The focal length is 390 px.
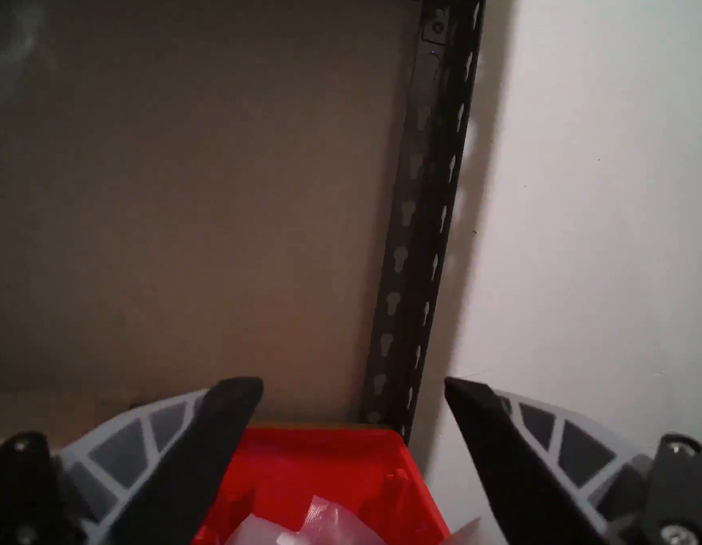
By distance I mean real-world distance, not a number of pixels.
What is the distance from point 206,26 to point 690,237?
20.62 inches

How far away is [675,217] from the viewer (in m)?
0.380

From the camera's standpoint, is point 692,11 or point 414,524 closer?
point 414,524

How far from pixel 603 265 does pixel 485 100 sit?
0.208 meters

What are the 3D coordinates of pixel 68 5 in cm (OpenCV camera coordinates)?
(-21.3, -20.2, 24.7)

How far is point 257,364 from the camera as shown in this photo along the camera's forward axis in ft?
1.105

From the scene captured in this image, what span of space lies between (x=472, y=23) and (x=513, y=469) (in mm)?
297

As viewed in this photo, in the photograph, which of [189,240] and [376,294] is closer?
[189,240]

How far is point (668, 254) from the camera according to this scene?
1.276 ft

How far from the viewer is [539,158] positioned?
343mm

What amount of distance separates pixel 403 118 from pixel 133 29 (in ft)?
0.714

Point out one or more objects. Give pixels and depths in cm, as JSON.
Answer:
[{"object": "red bin", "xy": [332, 463], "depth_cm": 20.1}]

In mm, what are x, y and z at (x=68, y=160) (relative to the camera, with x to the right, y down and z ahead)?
(-218, -87, 278)

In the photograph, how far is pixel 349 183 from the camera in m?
0.318

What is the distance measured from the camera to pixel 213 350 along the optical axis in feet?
1.078

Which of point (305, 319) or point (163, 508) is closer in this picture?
point (163, 508)

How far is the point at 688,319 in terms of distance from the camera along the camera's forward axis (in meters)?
0.415

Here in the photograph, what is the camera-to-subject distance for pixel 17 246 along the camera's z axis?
0.284m
